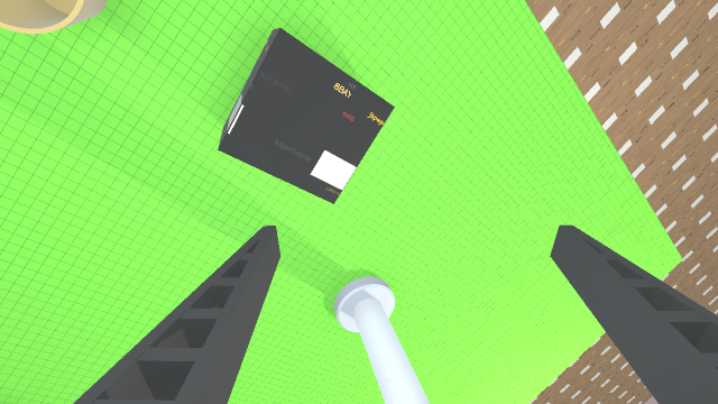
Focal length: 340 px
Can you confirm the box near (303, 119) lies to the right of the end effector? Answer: no
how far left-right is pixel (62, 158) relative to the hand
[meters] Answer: For pixel (62, 158): 0.306 m left.
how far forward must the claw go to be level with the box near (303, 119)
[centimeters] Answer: 18.9 cm more.
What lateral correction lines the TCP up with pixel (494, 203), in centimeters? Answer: That's 17.2 cm right.
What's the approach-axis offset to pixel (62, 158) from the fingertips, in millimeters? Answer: 196 mm ahead.
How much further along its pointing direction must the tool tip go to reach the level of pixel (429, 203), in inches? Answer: 12.5 in or so.
